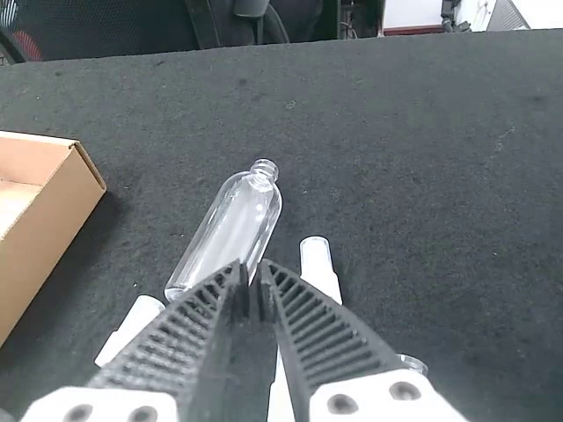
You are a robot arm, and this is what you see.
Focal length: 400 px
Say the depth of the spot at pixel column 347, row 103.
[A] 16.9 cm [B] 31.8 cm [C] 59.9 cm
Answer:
B
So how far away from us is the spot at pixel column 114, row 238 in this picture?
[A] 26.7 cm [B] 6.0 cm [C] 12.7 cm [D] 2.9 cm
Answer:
A
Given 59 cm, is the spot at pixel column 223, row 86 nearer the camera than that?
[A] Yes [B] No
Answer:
A
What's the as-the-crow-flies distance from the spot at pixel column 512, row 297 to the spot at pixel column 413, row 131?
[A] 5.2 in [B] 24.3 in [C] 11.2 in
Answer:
A
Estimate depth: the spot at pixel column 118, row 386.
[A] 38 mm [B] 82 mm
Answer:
B
